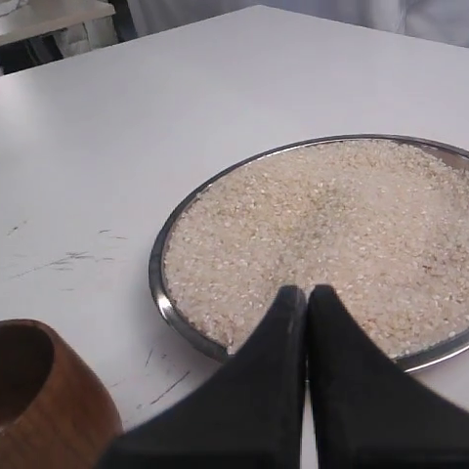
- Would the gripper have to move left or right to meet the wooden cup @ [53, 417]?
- left
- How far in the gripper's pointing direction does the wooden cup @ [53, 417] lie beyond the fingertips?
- 0.036 m
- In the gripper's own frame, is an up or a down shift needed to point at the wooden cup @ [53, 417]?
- down
